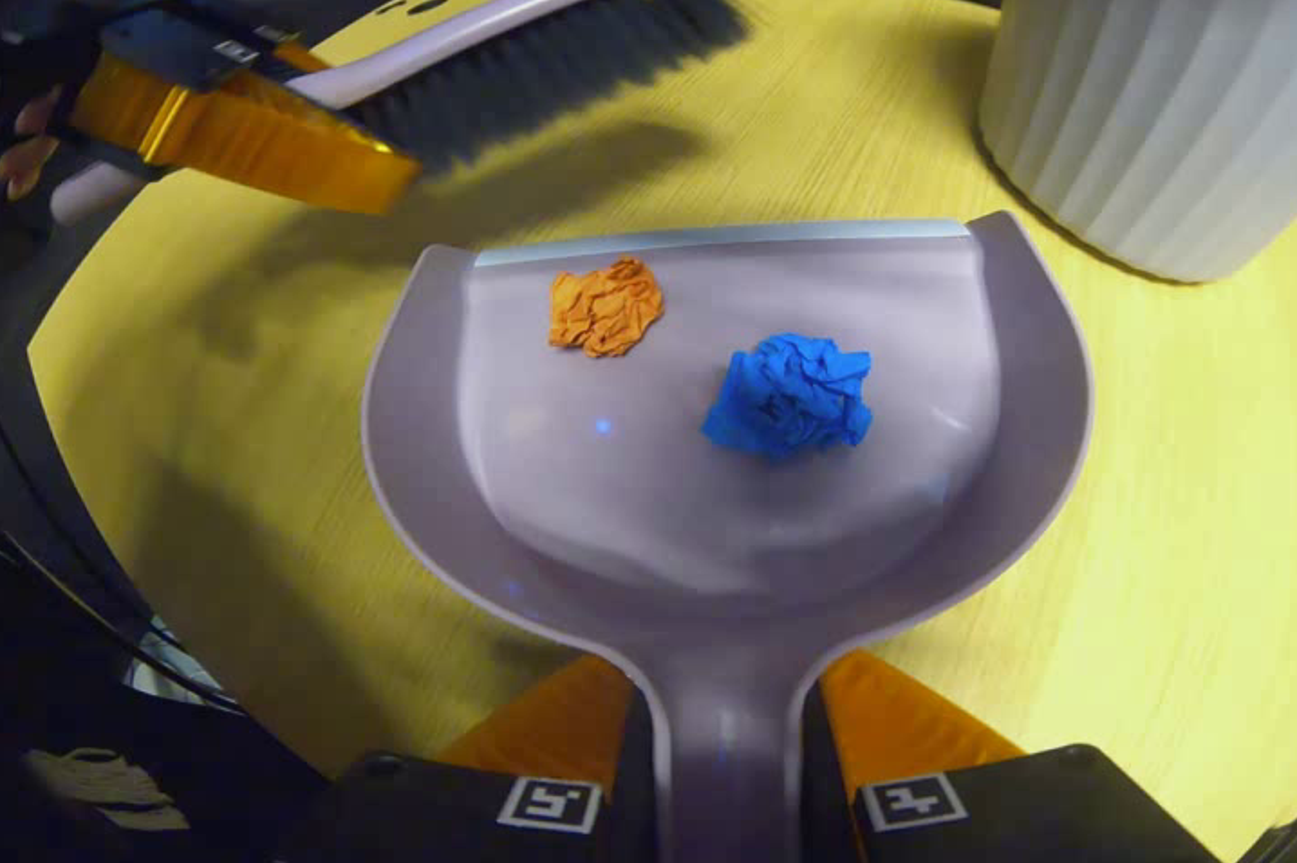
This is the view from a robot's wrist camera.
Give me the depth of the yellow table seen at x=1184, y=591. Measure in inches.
Estimated at 5.4 in.
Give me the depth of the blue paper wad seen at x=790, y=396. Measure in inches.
Estimated at 6.6 in.
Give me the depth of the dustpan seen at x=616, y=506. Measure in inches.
Estimated at 6.8 in.
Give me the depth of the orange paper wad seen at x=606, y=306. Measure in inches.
Estimated at 7.5 in.
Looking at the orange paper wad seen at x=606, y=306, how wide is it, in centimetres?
Around 4.0 cm, I'd say.
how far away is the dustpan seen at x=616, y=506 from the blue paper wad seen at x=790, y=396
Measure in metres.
I get 0.065 m.
